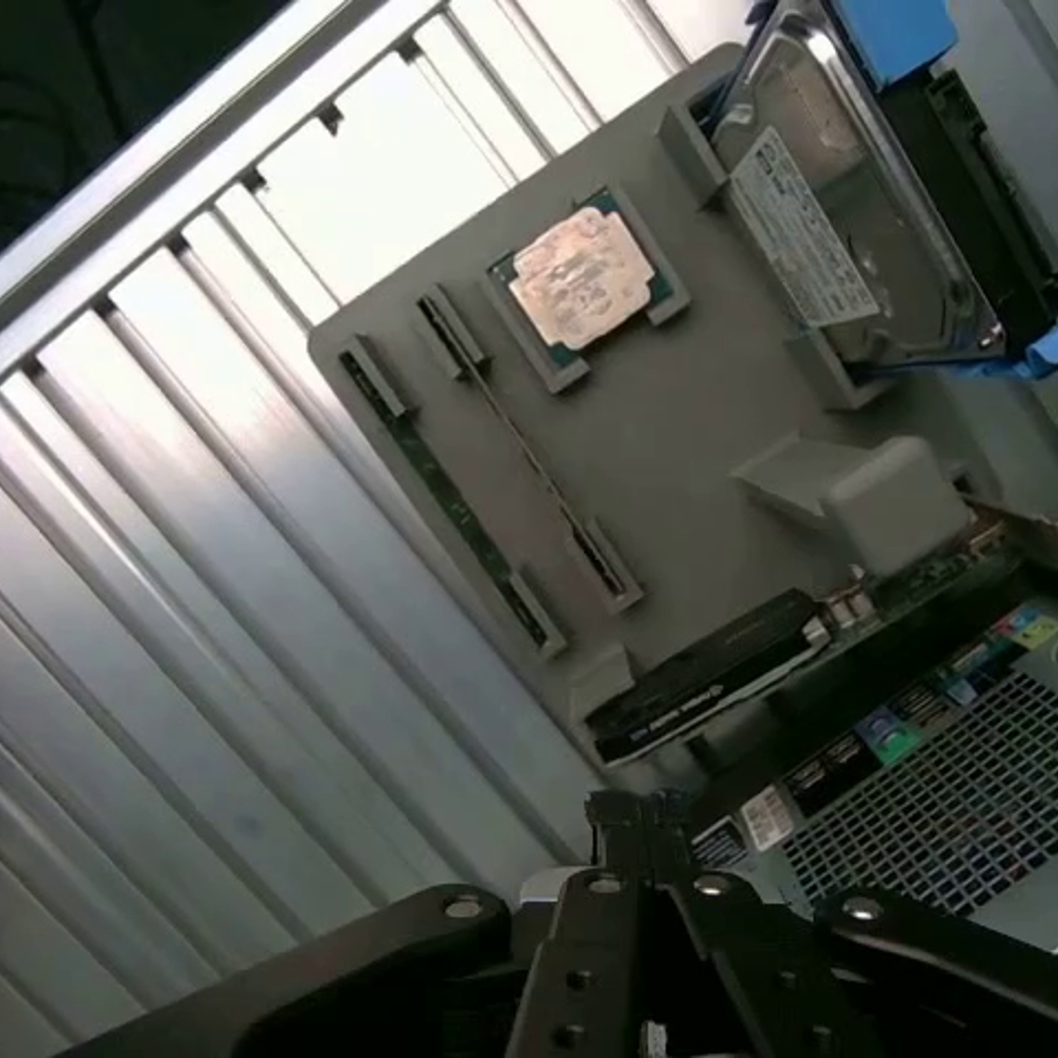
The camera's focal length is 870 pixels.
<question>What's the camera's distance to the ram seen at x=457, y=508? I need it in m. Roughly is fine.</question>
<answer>0.34</answer>
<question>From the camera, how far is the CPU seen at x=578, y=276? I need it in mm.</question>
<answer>328</answer>
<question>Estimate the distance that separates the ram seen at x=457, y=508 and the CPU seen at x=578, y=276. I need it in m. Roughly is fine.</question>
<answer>0.10</answer>
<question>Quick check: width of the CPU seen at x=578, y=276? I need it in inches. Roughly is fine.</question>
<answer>2</answer>
